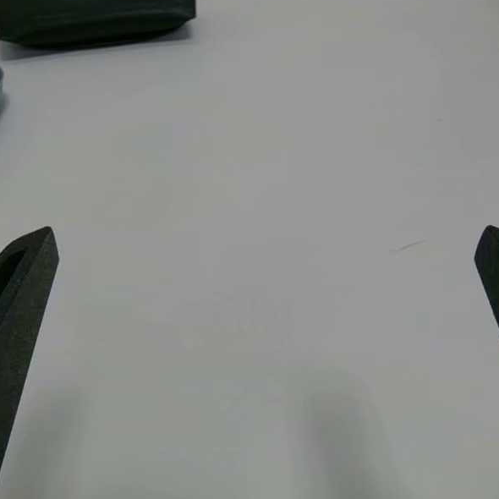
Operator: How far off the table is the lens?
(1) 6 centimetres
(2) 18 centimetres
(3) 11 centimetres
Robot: (2)
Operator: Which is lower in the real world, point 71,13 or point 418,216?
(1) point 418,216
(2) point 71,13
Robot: (1)
